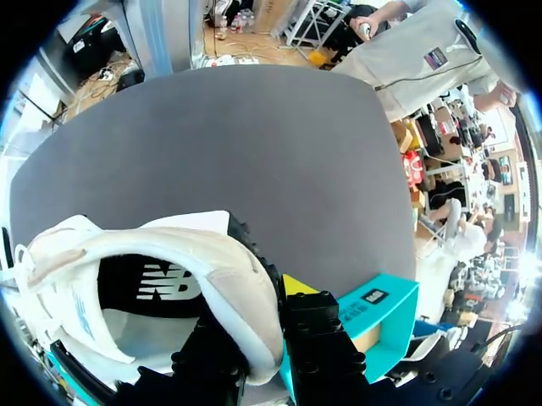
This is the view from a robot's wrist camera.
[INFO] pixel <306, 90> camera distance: 402 mm
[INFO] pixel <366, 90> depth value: 480 mm
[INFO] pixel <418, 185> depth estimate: 1297 mm
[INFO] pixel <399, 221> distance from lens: 464 mm
